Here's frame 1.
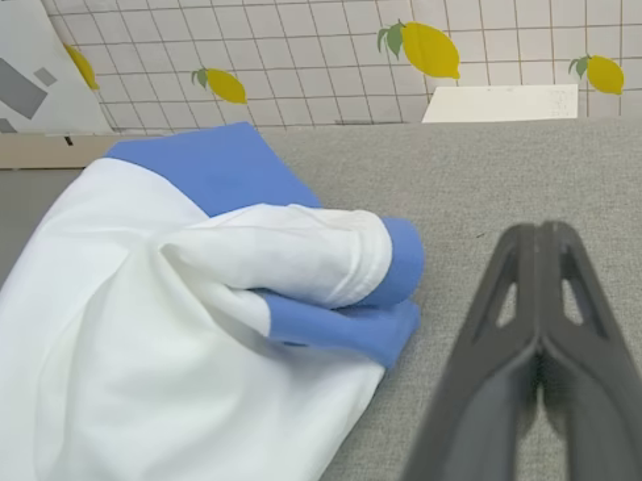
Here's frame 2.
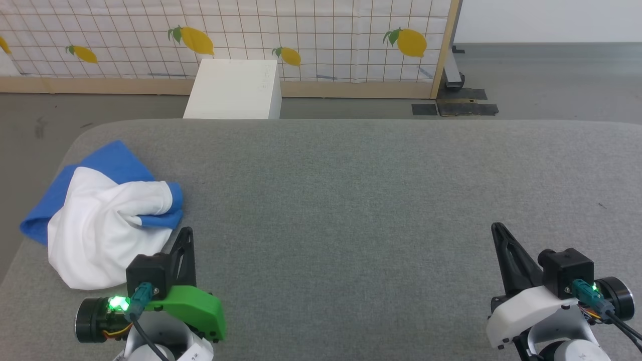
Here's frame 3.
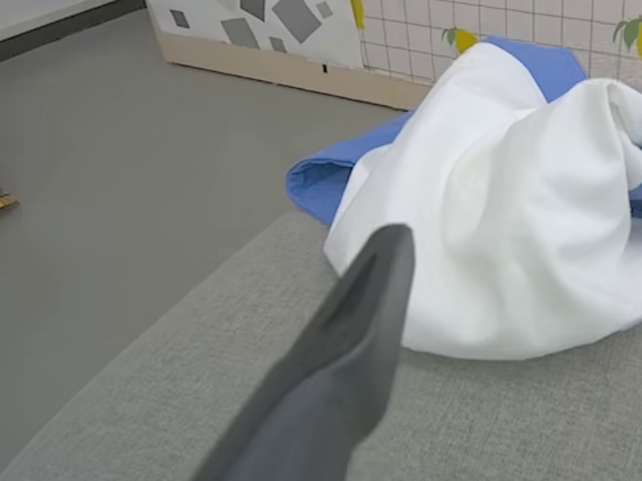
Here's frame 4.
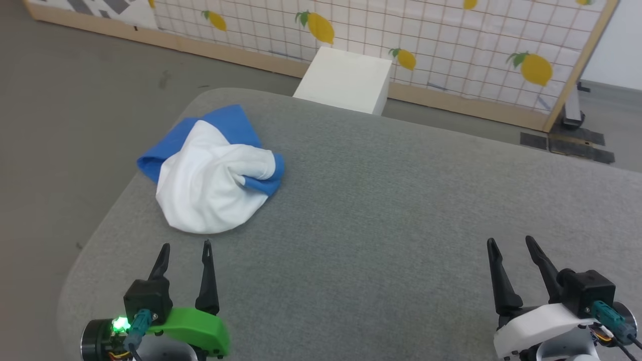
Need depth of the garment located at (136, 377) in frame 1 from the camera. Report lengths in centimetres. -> 20.6
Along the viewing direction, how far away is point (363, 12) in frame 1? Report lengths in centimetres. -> 91.5
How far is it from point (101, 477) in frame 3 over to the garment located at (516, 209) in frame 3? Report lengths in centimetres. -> 19.9
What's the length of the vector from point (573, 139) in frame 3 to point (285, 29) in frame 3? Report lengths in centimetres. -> 116.9
